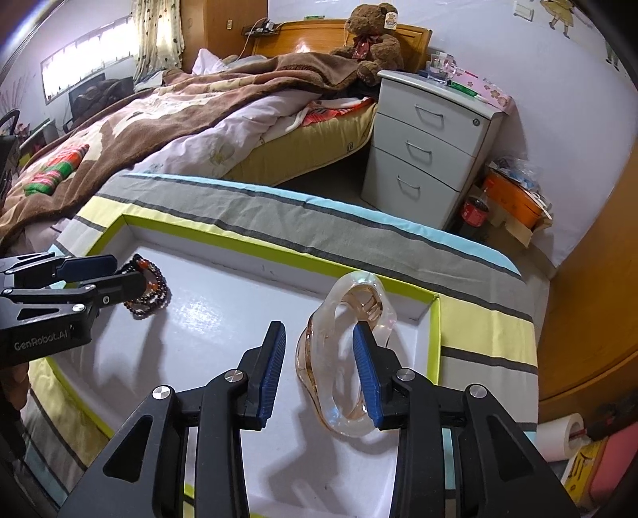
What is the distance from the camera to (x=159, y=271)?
6.51 inches

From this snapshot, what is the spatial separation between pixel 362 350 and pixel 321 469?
0.268 ft

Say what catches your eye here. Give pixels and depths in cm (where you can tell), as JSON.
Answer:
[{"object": "orange box", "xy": [515, 199], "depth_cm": 70.0}, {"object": "bracelet", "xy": [153, 291]}, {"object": "teddy bear", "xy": [371, 40]}, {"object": "tape roll", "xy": [562, 438]}]

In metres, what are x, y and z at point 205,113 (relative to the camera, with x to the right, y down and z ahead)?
(-0.344, -0.479, 0.593)

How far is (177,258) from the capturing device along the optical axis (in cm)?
18.5

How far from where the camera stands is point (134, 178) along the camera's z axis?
27.4 cm

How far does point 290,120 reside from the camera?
0.643 m

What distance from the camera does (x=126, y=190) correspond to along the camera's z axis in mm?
255

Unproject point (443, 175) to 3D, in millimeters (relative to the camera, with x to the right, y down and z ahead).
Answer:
(421, -310, 702)

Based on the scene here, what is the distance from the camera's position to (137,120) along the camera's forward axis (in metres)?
0.532

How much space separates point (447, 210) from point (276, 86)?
27.47 inches

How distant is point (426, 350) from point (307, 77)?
0.884m

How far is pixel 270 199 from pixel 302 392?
18.0 centimetres

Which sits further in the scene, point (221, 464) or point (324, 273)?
point (324, 273)

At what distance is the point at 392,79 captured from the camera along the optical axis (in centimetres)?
59.6

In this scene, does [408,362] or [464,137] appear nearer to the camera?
[408,362]

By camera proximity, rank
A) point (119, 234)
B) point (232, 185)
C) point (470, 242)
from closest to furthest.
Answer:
1. point (119, 234)
2. point (470, 242)
3. point (232, 185)

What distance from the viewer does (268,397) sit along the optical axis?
0.244ft
